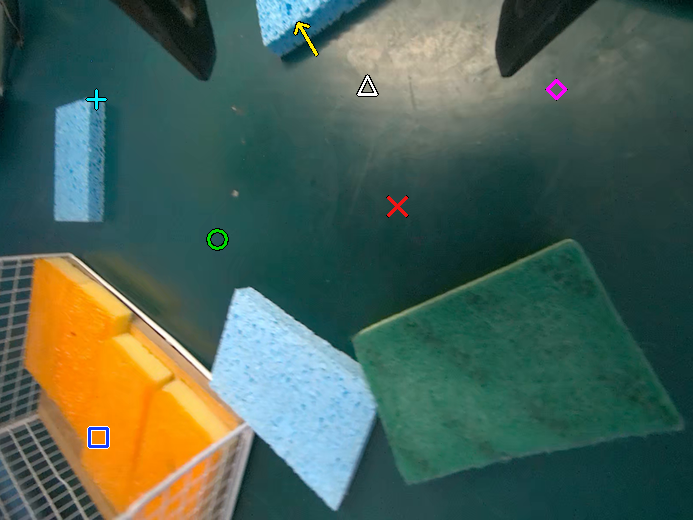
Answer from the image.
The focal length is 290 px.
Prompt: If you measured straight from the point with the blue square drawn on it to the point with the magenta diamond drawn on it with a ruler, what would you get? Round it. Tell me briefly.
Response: Somewhere around 39cm.

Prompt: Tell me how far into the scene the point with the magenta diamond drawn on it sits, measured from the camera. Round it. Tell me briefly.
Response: Around 13cm.

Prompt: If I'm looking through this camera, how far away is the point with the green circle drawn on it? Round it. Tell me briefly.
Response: Somewhere near 23cm.

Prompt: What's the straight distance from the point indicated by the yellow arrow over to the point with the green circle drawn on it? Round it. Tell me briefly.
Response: Estimated: 15cm.

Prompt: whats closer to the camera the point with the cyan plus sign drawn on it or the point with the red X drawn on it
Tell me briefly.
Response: It looks like the point with the red X drawn on it is nearer.

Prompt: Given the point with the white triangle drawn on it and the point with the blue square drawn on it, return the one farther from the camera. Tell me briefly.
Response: The point with the blue square drawn on it is the more distant one.

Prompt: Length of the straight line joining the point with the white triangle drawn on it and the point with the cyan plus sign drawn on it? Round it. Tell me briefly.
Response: About 30cm apart.

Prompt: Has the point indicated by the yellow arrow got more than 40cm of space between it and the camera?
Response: no

